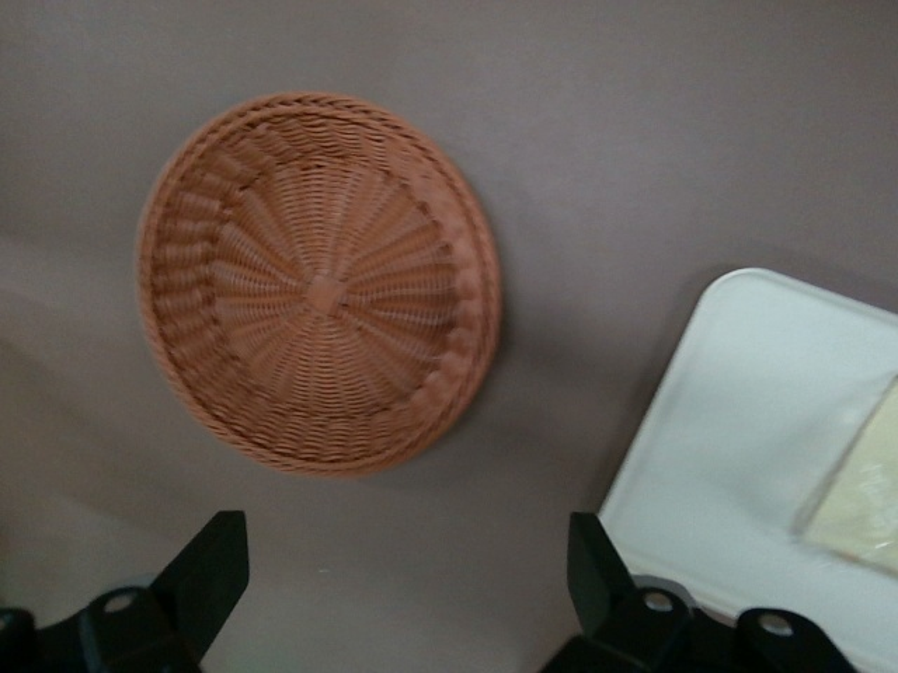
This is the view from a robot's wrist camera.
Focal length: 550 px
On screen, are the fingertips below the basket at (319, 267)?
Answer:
Yes
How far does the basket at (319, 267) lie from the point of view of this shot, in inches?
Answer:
17.8 inches
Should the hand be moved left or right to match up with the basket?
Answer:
Left
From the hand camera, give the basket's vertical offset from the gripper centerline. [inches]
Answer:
Up 2.6 inches
